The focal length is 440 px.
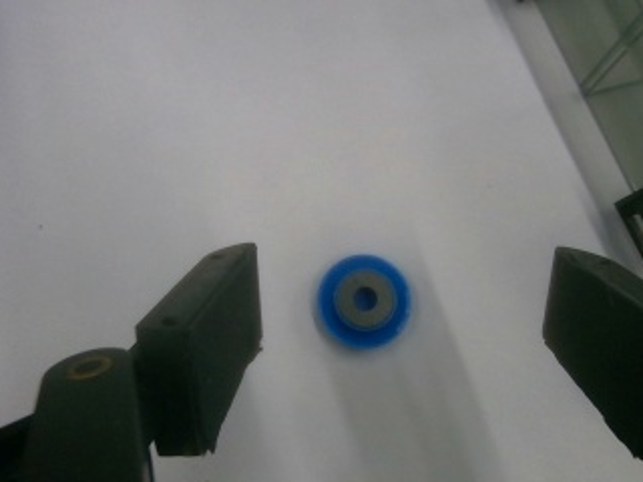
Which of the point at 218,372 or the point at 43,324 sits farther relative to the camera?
the point at 43,324

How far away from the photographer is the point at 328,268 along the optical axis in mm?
143

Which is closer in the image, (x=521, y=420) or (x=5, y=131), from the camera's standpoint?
(x=521, y=420)

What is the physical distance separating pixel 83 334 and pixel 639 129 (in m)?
0.190

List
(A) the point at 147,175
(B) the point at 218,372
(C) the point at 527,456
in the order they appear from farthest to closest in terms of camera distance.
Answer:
(A) the point at 147,175, (C) the point at 527,456, (B) the point at 218,372

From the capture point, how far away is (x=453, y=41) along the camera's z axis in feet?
0.550

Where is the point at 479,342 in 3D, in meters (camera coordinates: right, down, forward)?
(0.051, 0.033, 0.137)

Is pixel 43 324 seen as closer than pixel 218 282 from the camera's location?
No

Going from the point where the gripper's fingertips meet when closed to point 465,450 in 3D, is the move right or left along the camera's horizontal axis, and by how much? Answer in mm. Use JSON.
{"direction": "right", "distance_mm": 24}

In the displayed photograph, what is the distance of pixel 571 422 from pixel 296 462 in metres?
0.086

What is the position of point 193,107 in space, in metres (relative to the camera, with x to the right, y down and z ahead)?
(-0.044, -0.047, 0.158)

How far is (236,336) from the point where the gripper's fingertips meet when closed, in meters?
0.046

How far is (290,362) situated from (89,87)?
11.8 centimetres

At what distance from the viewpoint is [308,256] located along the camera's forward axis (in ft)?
0.473

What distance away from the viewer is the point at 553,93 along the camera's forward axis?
162 millimetres

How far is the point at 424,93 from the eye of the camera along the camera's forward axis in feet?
0.528

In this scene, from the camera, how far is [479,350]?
13.6 centimetres

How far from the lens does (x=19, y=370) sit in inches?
5.30

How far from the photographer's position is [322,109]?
159 mm

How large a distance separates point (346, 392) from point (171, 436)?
0.239 feet

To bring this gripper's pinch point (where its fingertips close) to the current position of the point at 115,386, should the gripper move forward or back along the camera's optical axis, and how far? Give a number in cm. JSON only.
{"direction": "back", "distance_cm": 5.1}

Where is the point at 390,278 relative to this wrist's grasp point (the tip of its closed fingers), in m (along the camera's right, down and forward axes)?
(0.002, 0.005, 0.024)

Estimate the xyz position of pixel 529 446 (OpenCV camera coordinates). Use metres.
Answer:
(0.064, 0.064, 0.129)

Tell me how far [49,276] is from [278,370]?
76 mm

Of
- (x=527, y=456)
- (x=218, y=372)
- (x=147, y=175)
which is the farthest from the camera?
(x=147, y=175)

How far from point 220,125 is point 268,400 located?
9.3cm

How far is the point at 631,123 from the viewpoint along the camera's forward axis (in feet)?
0.457
